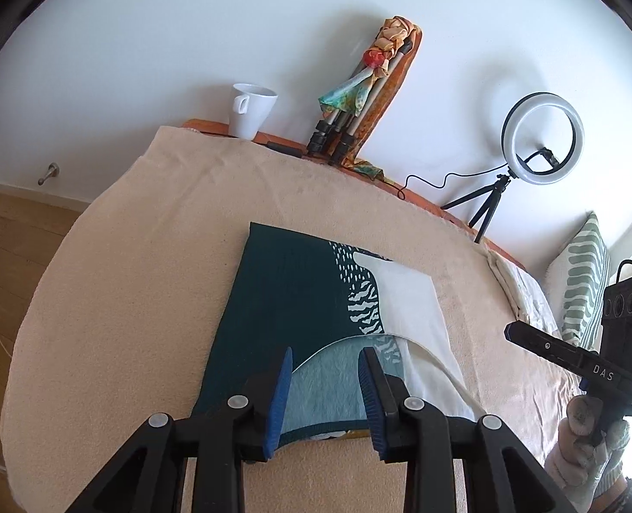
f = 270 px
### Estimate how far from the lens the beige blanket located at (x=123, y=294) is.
7.2 inches.

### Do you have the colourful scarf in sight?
Yes.

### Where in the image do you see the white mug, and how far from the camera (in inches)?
(x=251, y=110), 15.8 inches

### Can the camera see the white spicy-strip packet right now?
No.

